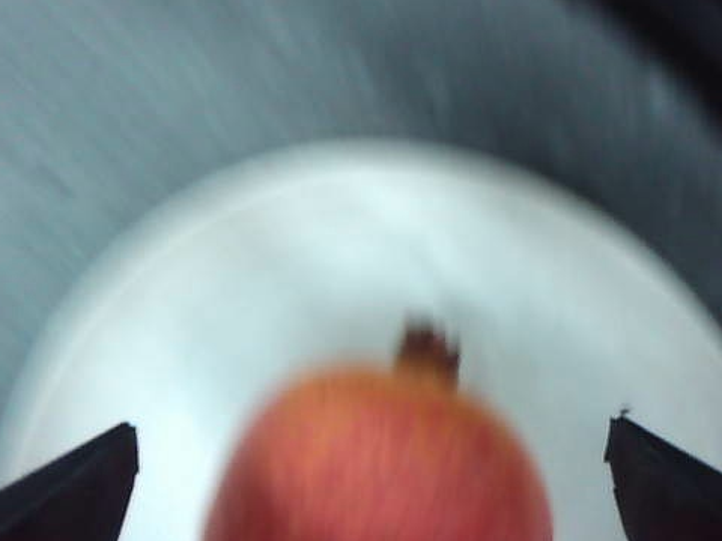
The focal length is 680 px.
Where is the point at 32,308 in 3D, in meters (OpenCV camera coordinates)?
(-0.098, 0.011, 0.206)

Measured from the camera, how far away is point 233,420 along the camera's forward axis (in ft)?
0.63

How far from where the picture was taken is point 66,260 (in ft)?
0.68

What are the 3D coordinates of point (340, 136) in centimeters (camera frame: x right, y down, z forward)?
(-0.6, -4.0, 20.3)

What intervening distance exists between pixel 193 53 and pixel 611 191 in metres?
0.13

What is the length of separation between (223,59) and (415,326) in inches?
3.98

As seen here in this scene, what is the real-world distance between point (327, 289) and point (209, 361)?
0.131 ft

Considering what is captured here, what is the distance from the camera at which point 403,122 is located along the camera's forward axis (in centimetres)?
20.1

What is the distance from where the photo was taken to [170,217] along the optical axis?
0.673 feet

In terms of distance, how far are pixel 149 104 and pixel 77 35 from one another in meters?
0.03

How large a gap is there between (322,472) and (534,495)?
0.04 meters

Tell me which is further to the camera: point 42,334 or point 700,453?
point 42,334

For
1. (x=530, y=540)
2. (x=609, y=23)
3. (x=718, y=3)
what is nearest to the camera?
(x=530, y=540)

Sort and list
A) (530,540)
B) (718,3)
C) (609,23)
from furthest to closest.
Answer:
(609,23) → (718,3) → (530,540)

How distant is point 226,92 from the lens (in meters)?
0.21

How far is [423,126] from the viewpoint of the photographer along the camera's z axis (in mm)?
200

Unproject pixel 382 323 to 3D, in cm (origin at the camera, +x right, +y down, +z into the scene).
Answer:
(0.6, 1.5, 19.3)

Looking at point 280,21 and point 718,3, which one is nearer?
point 718,3

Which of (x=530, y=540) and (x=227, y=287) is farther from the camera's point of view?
(x=227, y=287)

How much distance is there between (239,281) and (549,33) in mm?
116

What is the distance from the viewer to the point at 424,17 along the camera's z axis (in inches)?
8.08

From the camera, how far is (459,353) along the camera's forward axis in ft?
0.62

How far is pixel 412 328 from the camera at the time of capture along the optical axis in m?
0.19
